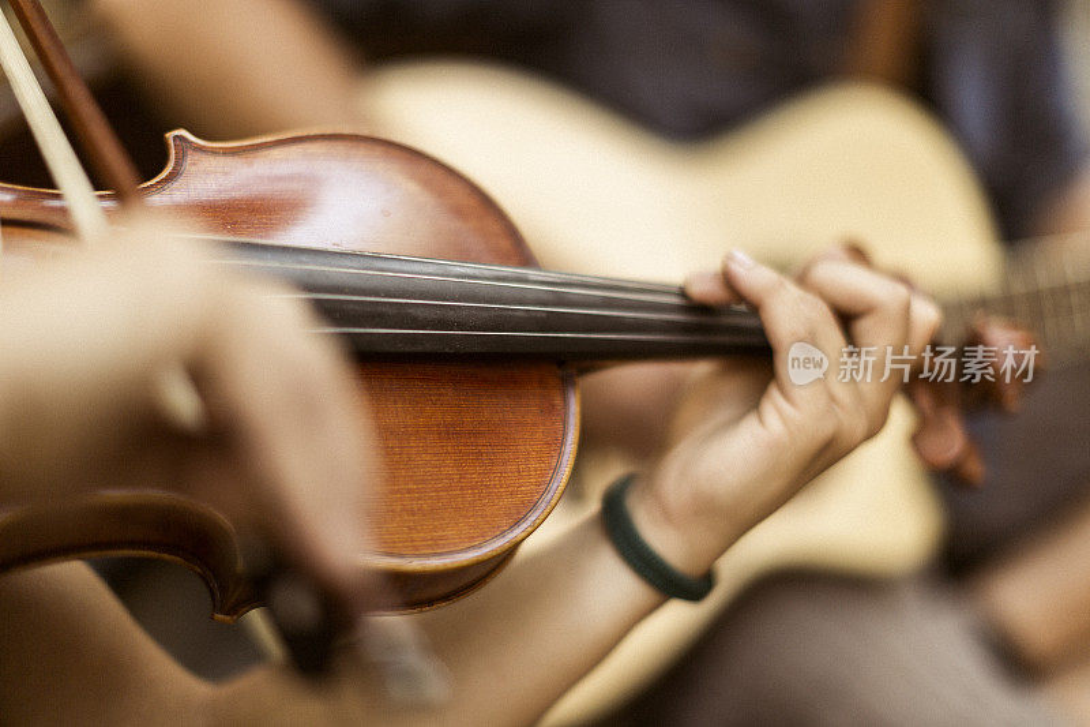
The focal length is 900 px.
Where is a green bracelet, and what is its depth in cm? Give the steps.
Location: (645, 551)
Opposite edges: (602, 498), (690, 599)
Span in pixels = √((690 − 602)² + (599 − 498)²) = 134 px
Physical span ≈ 4.9 cm
Depth = focal length × physical span / span in pixels = 900 × 4.9 / 134 = 32.9 cm
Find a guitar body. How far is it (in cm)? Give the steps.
Location: (694, 227)
Opposite edges: (497, 68), (933, 549)
Span in pixels = √((933 − 497)² + (549 − 68)²) = 649 px
Physical span ≈ 44.3 cm
Depth = focal length × physical span / span in pixels = 900 × 44.3 / 649 = 61.4 cm
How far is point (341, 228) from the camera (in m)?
0.308
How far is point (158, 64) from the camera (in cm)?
49.0
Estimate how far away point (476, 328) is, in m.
0.293
